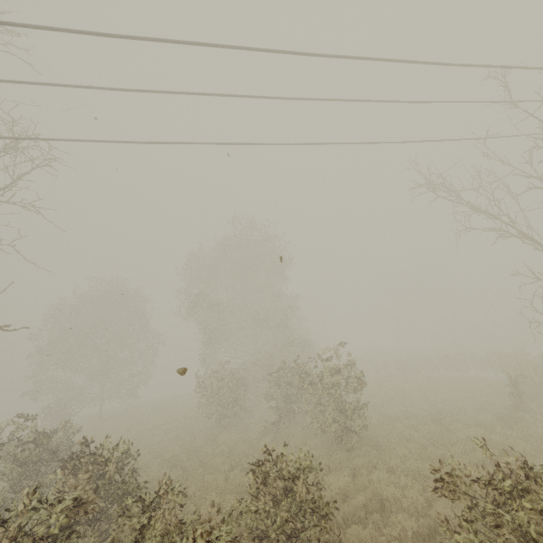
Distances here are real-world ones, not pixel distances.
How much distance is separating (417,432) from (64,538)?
12128 mm

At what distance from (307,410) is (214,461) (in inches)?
173

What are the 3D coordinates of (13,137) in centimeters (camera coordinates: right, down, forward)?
(-641, -332, 675)

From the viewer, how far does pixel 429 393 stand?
18.1 meters

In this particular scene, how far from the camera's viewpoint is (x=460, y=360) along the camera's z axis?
24.3 m

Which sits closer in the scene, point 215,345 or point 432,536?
point 432,536

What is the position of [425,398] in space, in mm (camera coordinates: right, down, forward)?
(9385, 7730, 16547)

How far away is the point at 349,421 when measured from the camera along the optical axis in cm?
1091

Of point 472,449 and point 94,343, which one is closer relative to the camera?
point 472,449

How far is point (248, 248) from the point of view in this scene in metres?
25.5

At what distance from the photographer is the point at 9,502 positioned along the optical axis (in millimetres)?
8516

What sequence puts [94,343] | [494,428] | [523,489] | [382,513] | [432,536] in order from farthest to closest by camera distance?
[94,343]
[494,428]
[382,513]
[432,536]
[523,489]

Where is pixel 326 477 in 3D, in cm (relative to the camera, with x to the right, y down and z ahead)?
(178, 669, 883)

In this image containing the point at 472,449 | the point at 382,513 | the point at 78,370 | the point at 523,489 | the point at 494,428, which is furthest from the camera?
the point at 78,370

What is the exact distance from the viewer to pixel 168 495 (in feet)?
17.9

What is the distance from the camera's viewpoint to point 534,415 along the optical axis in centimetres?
1155

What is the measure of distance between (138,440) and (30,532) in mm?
14730

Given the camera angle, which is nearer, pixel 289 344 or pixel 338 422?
pixel 338 422

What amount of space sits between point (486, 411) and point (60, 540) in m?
15.9

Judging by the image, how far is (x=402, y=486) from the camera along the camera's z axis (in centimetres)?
812
